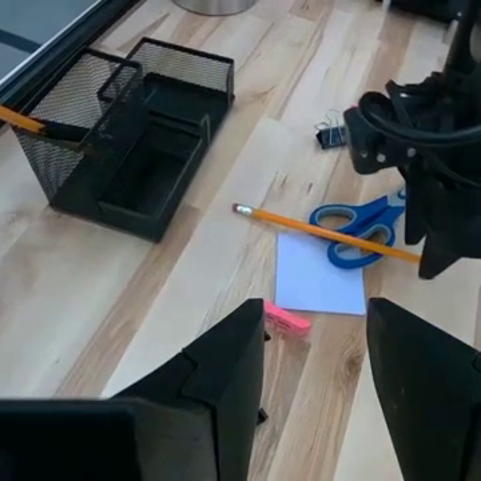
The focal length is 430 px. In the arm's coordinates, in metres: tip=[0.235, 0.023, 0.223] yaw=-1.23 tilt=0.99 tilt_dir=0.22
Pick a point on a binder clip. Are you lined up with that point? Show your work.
Binder clip: at (330, 134)
Spot straight below the gripper: (239, 470)
Offset right in the image ≈ 0.081 m
Offset up in the image ≈ 0.326 m
Image right, in the arm's axes = (cos(yaw), sin(yaw)) = (cos(-1.23), sin(-1.23)) = (0.334, -0.942)
Image up, in the arm's axes = (-sin(yaw), cos(yaw)) = (0.942, 0.334)
Move = offset right × image right + offset up × image up = 0.081 × (0.334, -0.942) + 0.326 × (0.942, 0.334) = (0.334, 0.033) m
Goal = tip + move = (0.235, 0.023) + (0.334, 0.033) = (0.569, 0.056) m
Distance to move = √(0.334² + 0.033²) = 0.336 m
Lined up (within 0.02 m)? 0.336 ≥ 0.02, so no
